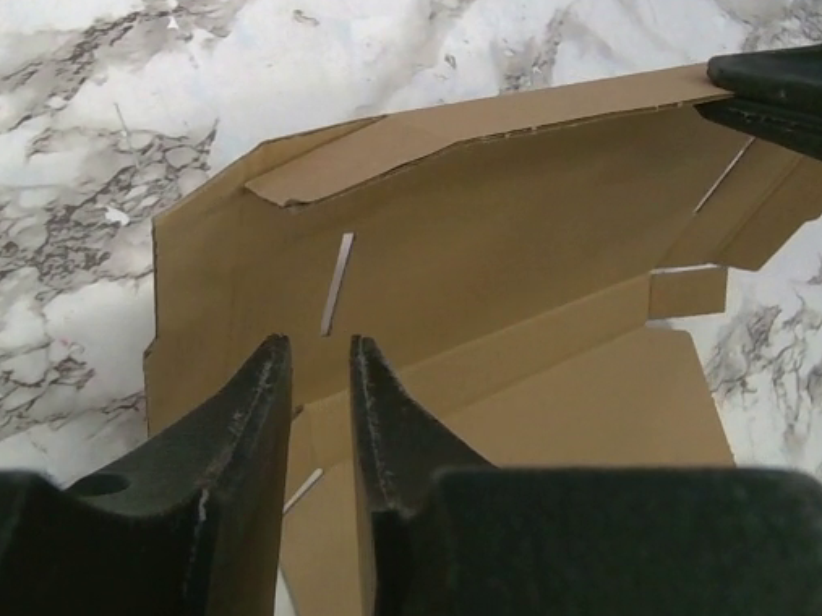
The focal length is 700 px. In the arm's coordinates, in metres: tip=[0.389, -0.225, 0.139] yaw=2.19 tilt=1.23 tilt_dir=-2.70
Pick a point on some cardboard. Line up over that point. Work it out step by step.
Cardboard: at (550, 213)
Spot straight below the gripper: (179, 408)
Gap right in the image ~ 0.104 m
Gap up in the image ~ 0.063 m
Image right, in the arm's axes = (cos(yaw), sin(yaw)) = (cos(2.19), sin(2.19)) = (-0.580, 0.814)
Image up, in the arm's axes = (-sin(yaw), cos(yaw)) = (-0.814, -0.580)
Move = gap right * image right + gap up * image up = 0.104 * (-0.580, 0.814) + 0.063 * (-0.814, -0.580) = (-0.112, 0.048) m
Goal = tip + move = (0.389, -0.225) + (-0.112, 0.048) = (0.277, -0.177) m
Distance to move = sqrt((-0.112)**2 + 0.048**2) = 0.122 m
Already lined up (within 0.02 m)? 0.122 >= 0.02, so no
